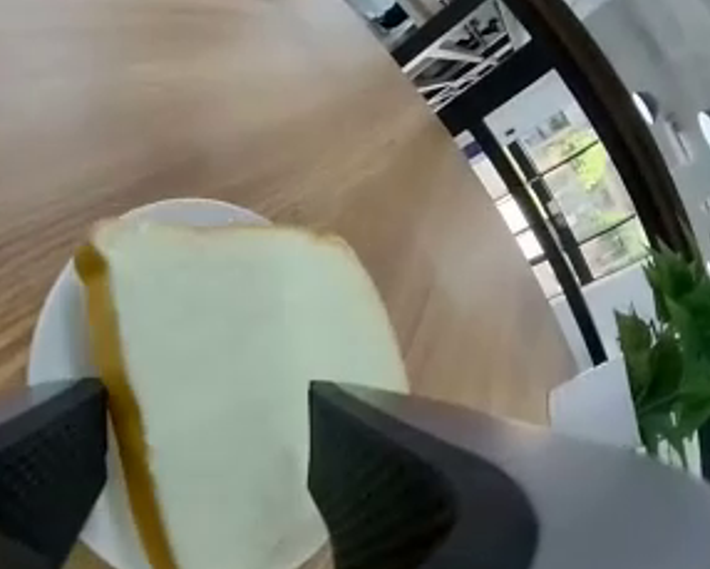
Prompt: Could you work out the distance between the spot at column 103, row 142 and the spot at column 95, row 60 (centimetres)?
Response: ~5.7 centimetres.

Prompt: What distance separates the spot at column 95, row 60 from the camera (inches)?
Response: ~5.5 inches.

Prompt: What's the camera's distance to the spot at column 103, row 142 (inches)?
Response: ~5.3 inches.

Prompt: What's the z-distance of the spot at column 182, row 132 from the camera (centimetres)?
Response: ~17.7 centimetres.

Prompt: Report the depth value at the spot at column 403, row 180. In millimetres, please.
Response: ~378 millimetres.

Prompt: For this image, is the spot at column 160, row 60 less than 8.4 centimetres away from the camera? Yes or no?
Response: No.

